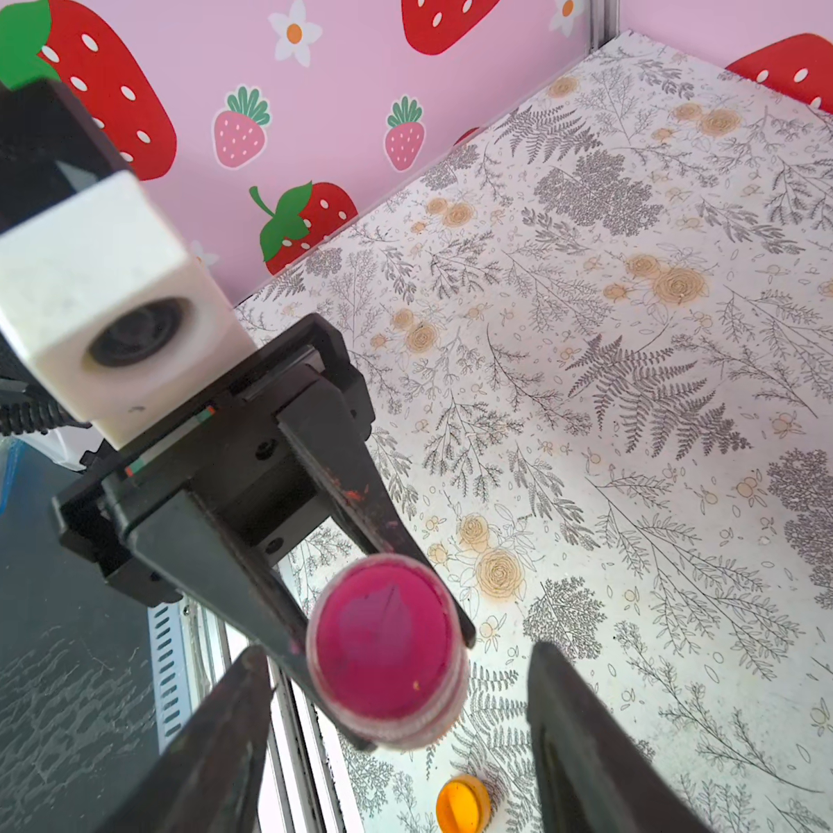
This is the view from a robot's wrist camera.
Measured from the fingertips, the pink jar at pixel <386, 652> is 6 millimetres away.
